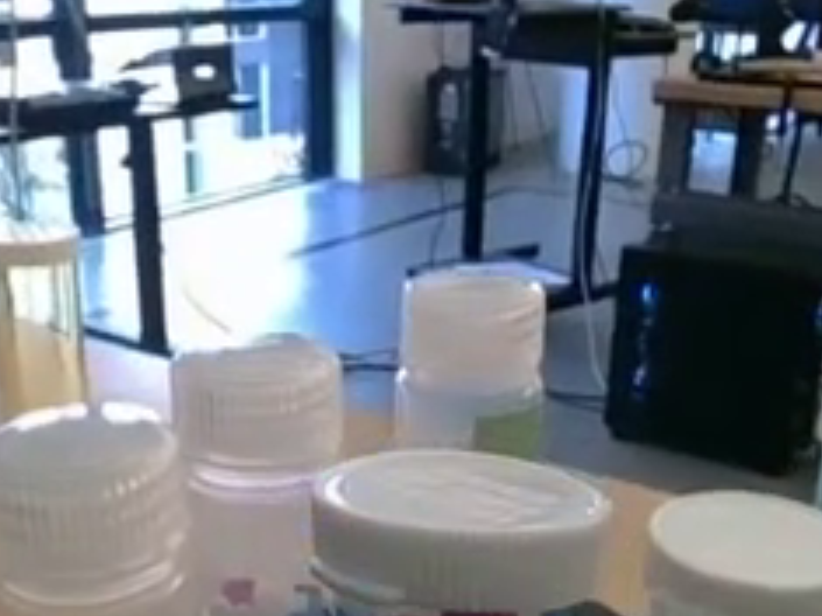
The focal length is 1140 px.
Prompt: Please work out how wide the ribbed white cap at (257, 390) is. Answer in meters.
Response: About 0.030 meters across.

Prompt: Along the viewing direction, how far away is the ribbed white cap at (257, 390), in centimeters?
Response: Estimated at 20.2 centimeters.

